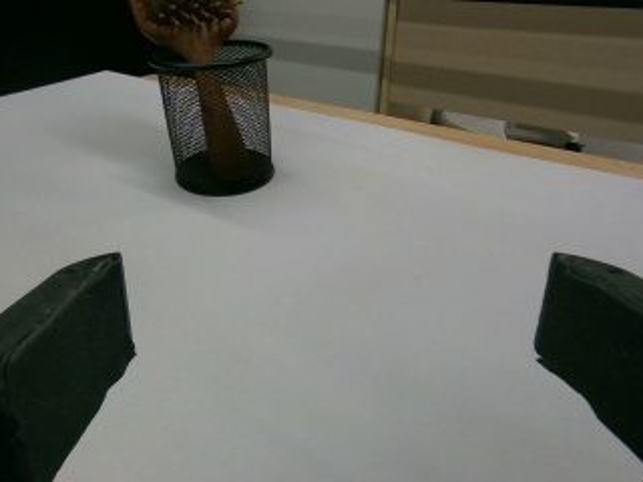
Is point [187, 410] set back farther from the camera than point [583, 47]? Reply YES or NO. NO
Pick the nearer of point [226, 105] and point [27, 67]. point [226, 105]
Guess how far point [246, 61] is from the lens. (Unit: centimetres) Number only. 29.2
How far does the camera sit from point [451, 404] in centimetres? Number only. 18.8
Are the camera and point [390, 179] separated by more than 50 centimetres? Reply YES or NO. NO
